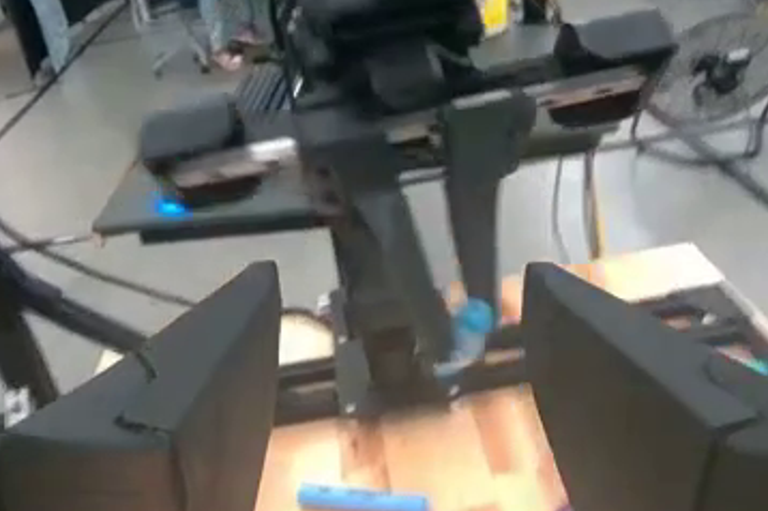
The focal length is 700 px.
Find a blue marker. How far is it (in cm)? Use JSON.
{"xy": [331, 499], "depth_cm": 62.8}
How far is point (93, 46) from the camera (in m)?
6.049
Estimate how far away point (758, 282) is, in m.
2.068
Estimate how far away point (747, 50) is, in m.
2.595
